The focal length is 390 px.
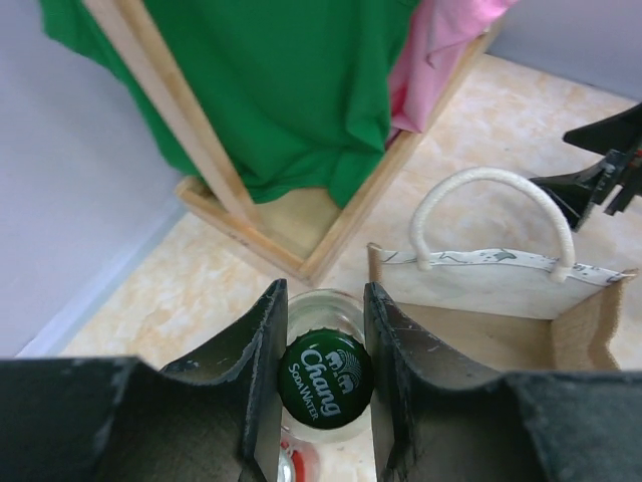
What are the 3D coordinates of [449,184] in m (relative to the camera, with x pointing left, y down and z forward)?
(-0.083, -0.038, 0.262)

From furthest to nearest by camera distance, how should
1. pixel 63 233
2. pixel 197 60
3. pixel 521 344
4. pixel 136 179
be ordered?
pixel 136 179 > pixel 63 233 > pixel 521 344 > pixel 197 60

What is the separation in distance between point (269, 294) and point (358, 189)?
0.40 meters

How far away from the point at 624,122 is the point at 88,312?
0.69 m

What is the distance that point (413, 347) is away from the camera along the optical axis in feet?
0.28

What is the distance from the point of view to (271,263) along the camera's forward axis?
52.8cm

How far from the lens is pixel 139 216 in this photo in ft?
1.85

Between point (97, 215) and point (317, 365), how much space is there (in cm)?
50.1

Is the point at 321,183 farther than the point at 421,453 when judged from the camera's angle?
Yes

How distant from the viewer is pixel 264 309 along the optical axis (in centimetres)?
11.2

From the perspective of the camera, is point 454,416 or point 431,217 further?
point 431,217

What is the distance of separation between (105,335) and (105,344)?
0.041ft

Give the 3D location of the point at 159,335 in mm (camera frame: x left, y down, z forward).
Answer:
(214, 122, 503)

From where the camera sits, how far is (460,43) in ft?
0.92

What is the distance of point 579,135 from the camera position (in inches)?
17.97

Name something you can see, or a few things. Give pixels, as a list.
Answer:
- clear glass bottle [323,380]

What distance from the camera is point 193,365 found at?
7.4cm

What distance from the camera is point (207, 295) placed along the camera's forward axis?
0.52 meters
